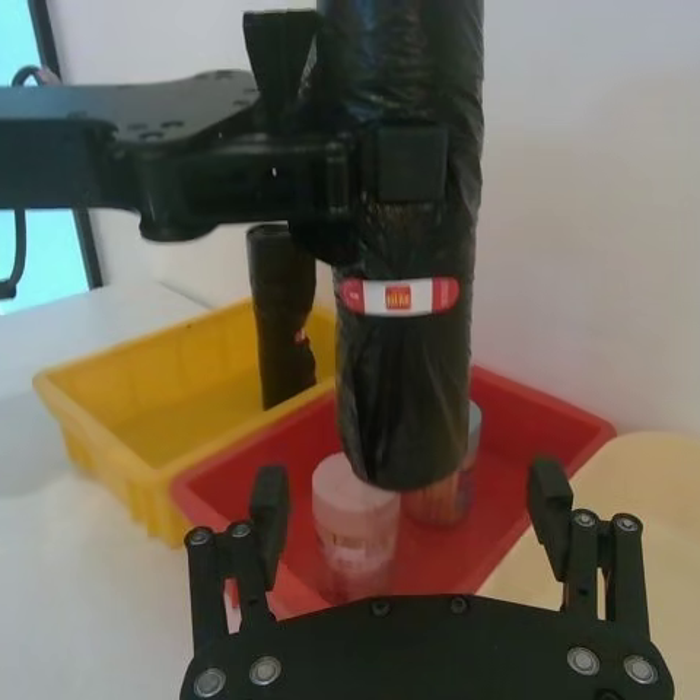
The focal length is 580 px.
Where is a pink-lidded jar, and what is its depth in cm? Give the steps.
Position in the image: (356, 516)
Edge pixels: (317, 528), (397, 528)
Span in the image = 397 − 317 = 80 px
True span ≈ 4.4 cm
Distance from the camera = focal length × true span / span in the image = 580 × 4.4 / 80 = 31.9 cm
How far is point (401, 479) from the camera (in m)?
0.193
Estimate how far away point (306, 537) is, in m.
0.383
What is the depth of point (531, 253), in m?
0.413
